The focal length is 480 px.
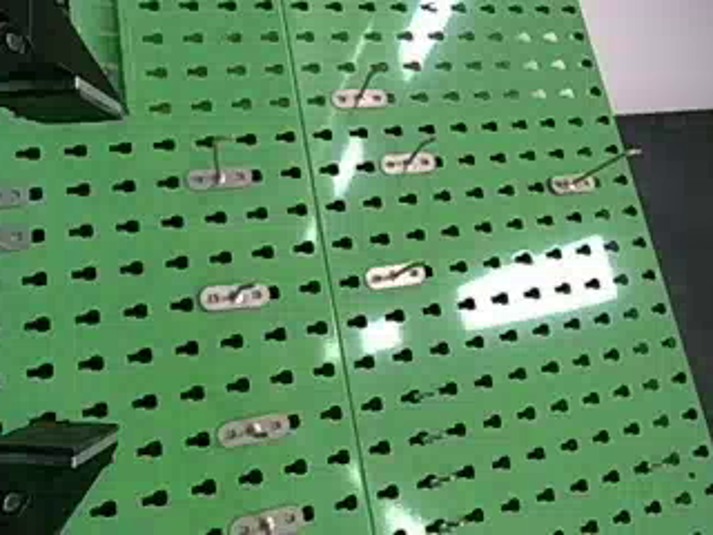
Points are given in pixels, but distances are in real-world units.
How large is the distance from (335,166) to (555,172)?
31.0 centimetres

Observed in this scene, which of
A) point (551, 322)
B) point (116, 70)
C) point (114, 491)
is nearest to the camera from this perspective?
point (114, 491)

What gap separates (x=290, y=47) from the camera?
0.619m

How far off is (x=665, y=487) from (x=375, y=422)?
1.274ft

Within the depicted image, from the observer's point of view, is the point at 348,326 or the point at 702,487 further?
the point at 702,487

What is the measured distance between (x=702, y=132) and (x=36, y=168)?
2.091 metres

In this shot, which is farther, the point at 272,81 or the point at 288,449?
the point at 272,81

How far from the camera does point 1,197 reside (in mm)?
486

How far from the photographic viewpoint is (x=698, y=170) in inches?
68.72

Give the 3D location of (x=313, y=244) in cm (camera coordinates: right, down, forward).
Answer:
(-5.1, -2.7, 56.3)

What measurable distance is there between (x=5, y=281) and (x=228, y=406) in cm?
25.8

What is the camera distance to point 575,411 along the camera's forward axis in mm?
600

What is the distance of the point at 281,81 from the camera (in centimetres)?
60.4

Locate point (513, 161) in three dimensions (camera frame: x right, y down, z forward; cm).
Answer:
(21.2, -14.3, 65.9)

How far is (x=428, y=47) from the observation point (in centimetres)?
67.3

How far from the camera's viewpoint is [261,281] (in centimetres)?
53.5

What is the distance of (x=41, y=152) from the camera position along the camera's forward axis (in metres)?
0.508

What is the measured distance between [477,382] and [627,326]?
222mm

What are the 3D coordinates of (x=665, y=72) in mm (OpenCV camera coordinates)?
(917, -580, 1459)

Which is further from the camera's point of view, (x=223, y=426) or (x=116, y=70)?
(x=116, y=70)

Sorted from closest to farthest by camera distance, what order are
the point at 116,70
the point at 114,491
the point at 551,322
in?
the point at 114,491 → the point at 116,70 → the point at 551,322

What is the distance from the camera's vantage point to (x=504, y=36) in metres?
0.712

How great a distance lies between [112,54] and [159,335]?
13.45 inches
